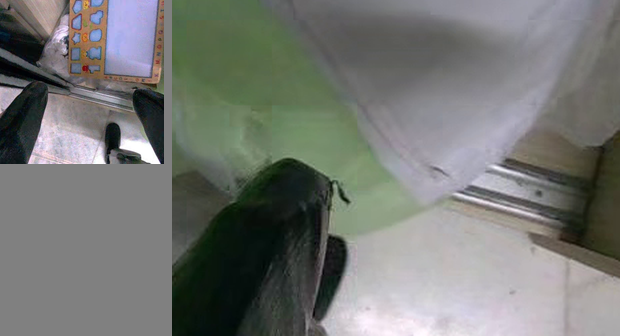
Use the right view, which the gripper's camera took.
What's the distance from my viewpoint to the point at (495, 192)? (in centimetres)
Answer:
54.3 centimetres
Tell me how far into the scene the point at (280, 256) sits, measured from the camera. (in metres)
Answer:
0.072 metres
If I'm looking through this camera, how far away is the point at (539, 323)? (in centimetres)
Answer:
63.8 centimetres
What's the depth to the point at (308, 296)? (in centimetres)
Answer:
9.2 centimetres
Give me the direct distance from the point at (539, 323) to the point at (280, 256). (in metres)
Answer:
0.621 metres
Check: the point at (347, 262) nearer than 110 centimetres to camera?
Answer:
yep
